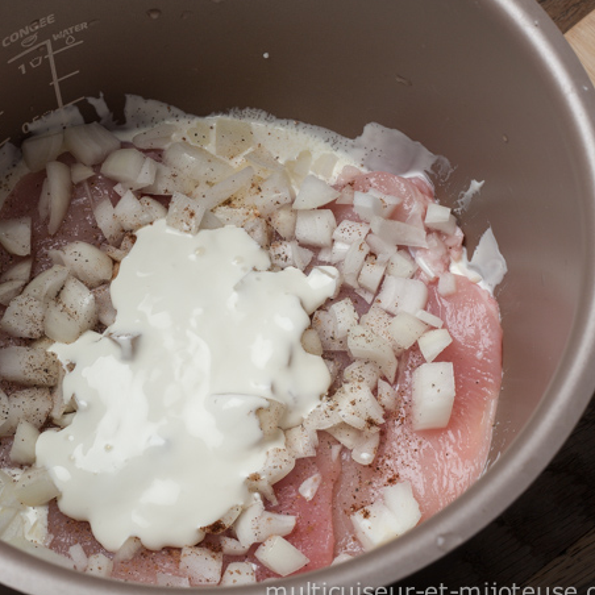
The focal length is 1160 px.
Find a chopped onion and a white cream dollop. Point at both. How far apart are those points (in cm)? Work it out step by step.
Chopped onion: pixel (58, 194), depth ≈ 34.2 cm
White cream dollop: pixel (182, 386), depth ≈ 31.1 cm
Gap across the image ≈ 6.4 cm
Depth gap = 34.2 − 31.1 = 3.1 cm
Total distance = √(gap across the image² + depth gap²) = √(6.4² + 3.1²) = 7.1 cm
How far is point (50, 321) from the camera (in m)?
0.33
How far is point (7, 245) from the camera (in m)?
0.34
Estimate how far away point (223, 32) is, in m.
0.33
